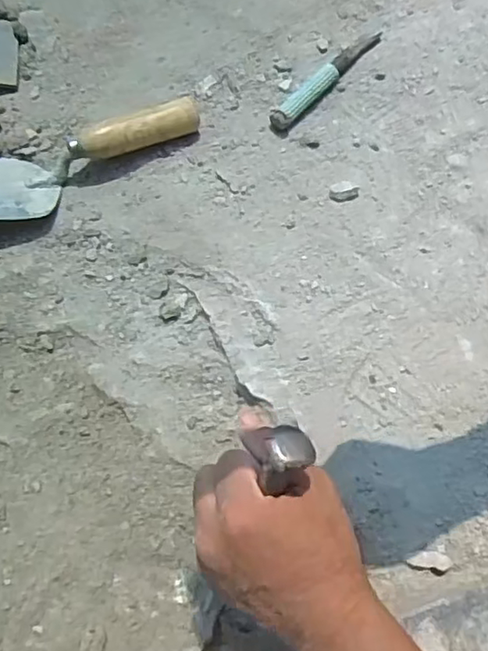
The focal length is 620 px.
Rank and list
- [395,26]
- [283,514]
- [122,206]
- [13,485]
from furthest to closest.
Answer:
1. [395,26]
2. [122,206]
3. [13,485]
4. [283,514]

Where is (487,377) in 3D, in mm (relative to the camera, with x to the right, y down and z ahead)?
(197, 41, 515)

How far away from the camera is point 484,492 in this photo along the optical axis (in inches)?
18.97

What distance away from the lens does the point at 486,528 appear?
0.469m

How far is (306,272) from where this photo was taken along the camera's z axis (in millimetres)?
546

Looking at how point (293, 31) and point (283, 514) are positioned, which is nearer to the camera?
point (283, 514)

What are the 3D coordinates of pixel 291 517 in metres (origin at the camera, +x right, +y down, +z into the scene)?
(0.024, 0.097, 0.325)

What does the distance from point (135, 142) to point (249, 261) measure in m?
0.163

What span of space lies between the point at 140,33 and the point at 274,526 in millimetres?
571

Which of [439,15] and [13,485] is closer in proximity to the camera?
[13,485]

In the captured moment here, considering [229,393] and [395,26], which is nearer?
[229,393]

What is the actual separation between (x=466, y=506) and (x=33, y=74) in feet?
1.948

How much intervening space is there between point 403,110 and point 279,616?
1.559ft

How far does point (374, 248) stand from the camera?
1.834ft

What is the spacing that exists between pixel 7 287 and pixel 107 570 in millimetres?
252

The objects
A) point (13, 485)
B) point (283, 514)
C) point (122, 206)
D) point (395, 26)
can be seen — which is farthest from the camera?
point (395, 26)

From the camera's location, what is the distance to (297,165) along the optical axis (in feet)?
1.944

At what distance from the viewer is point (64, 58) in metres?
0.658

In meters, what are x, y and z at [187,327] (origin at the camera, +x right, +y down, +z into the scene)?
(-0.050, 0.001, 0.542)

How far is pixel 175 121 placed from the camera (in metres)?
0.588

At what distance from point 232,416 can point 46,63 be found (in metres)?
0.443

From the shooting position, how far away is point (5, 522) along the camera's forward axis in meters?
0.506

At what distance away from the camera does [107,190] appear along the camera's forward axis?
0.588 meters
